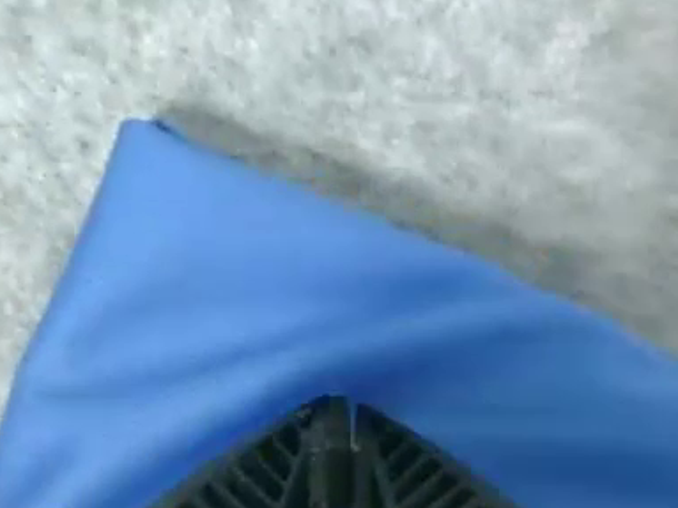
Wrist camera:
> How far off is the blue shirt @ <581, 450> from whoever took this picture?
13.2 centimeters
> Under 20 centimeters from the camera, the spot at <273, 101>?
Yes
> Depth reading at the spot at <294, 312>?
12.9 centimeters
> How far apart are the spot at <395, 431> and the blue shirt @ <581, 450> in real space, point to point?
3.4 centimeters
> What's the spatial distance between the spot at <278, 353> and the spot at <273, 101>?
4.1 centimeters
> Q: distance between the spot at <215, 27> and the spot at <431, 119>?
3.8 centimeters
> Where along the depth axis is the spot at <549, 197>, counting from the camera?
13.7 centimeters
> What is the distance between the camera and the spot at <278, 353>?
13.0 centimeters
